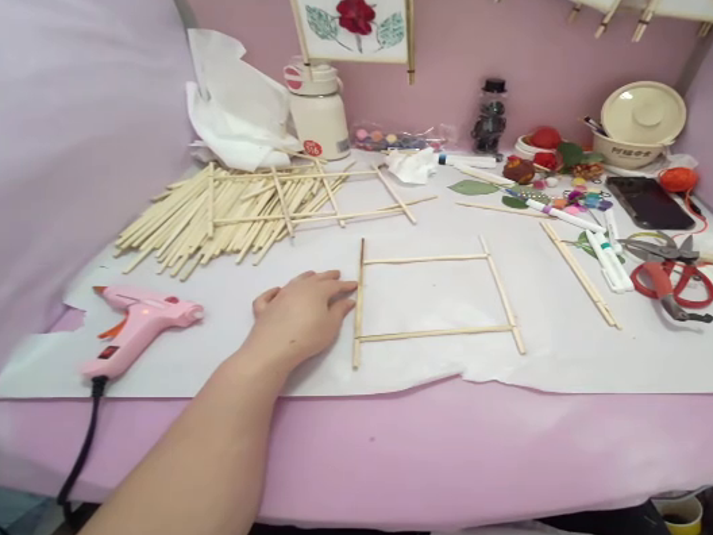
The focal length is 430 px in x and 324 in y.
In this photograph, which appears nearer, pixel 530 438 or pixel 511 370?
pixel 530 438

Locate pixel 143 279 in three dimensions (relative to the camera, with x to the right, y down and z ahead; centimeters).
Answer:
(-22.3, 1.8, 53.6)

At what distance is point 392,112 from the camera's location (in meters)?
0.767

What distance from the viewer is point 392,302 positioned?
44.6 centimetres

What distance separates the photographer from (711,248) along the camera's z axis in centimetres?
46.0

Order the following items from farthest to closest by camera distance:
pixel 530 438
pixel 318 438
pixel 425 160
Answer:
pixel 425 160, pixel 318 438, pixel 530 438

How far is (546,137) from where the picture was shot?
0.697 m

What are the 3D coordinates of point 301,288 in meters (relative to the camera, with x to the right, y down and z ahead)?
(-0.045, 0.026, 0.414)

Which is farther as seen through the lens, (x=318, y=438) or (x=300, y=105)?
(x=300, y=105)

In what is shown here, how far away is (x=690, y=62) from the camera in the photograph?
23.56 inches

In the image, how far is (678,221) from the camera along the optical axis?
0.533 m

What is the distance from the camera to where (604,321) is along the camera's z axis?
39.5cm

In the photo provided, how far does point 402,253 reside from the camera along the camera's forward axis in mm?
515

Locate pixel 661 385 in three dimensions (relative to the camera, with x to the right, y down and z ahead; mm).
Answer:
(270, 140, 333)

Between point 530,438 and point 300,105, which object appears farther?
point 300,105

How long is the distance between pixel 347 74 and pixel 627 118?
18.23 inches

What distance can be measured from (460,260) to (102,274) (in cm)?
39.5

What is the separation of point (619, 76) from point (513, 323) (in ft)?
2.038

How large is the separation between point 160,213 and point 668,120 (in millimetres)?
774

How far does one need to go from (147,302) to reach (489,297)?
335 millimetres

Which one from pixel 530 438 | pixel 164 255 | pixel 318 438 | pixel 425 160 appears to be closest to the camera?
pixel 530 438

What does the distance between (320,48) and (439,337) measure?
0.491 meters

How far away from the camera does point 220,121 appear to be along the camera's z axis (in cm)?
69.8
